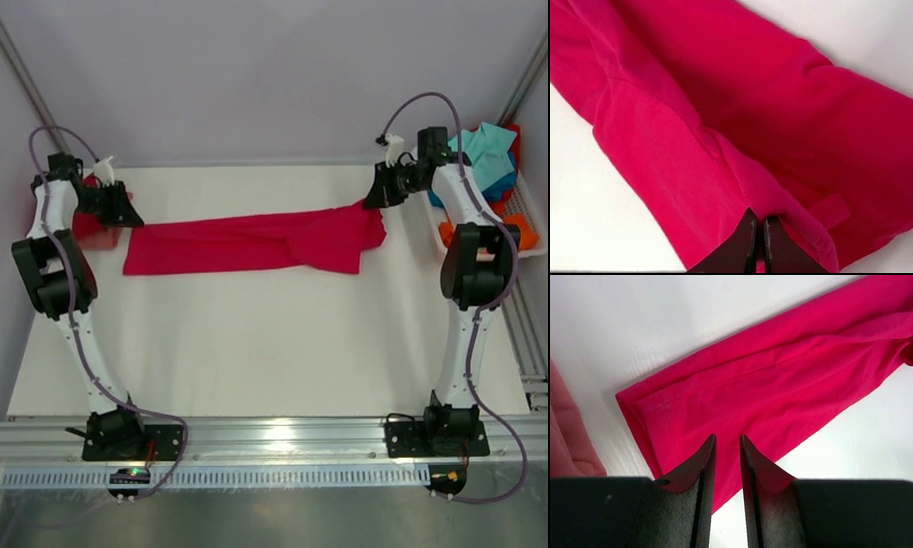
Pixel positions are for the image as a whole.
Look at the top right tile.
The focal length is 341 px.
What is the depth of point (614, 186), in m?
0.33
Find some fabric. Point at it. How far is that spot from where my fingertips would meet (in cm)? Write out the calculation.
Where the fingertips would meet: at (759, 214), depth ≈ 14.9 cm
Fabric: at (834, 113), depth ≈ 23.0 cm
Forward = object depth - fingertip depth = 23.0 - 14.9 = 8.1 cm
Right of the fingertips ≈ 4.9 cm
Down from the fingertips ≈ -5.9 cm
Total distance = sqrt(forward^2 + right^2 + down^2) = sqrt(8.1^2 + 4.9^2 + (-5.9)^2) = 11.2 cm
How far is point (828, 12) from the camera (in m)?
0.24
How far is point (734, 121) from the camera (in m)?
0.26
